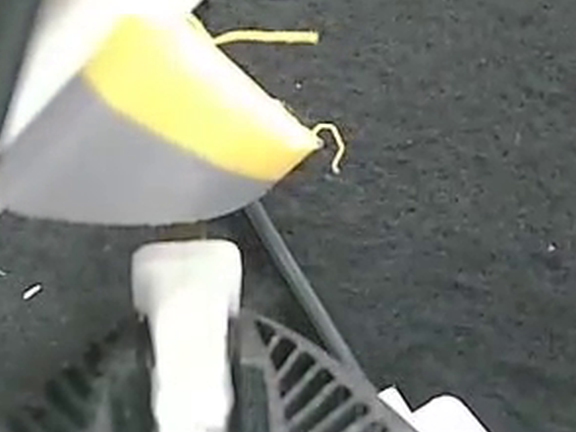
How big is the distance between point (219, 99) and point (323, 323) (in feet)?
0.34

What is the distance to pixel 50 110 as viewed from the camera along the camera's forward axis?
3.96 inches

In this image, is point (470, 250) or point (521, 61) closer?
point (470, 250)

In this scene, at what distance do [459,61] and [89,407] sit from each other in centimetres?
17.1

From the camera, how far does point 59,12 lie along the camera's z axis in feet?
0.31

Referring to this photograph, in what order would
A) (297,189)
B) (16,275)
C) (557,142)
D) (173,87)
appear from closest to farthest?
(173,87)
(16,275)
(297,189)
(557,142)

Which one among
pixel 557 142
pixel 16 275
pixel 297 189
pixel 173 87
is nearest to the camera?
pixel 173 87

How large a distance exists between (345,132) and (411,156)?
0.02 m

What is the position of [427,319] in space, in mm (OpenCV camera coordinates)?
(33, 24, 212)

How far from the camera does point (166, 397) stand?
117mm

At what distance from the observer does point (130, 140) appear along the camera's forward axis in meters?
0.11

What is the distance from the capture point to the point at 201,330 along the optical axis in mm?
122

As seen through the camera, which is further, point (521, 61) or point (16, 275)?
point (521, 61)

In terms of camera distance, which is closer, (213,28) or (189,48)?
(189,48)

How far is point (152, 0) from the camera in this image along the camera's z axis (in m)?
0.10

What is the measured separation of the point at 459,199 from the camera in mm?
228

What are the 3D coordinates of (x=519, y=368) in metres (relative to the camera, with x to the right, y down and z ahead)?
(0.054, 0.036, 0.212)

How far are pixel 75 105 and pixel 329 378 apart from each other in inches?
1.80

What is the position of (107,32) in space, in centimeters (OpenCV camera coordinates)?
(-2.0, -2.0, 9.7)

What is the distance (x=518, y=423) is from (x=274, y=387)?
0.11 meters

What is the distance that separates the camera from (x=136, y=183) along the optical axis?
0.368ft

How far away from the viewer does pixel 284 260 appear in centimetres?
21.1

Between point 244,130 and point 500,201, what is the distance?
0.418ft
